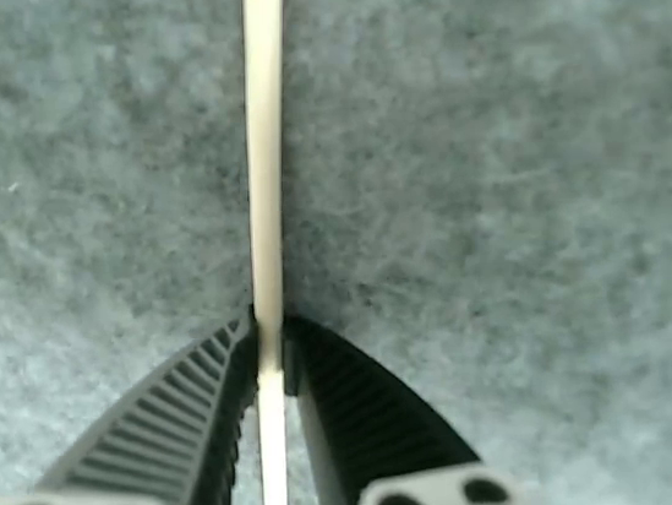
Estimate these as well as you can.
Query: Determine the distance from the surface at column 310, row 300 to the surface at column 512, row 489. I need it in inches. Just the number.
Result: 2.7
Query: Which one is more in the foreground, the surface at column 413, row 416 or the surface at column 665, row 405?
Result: surface at column 413, row 416
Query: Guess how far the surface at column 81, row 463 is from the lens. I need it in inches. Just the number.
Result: 3.2
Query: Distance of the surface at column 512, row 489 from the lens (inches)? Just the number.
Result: 3.0
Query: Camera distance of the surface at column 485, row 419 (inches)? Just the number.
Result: 5.6
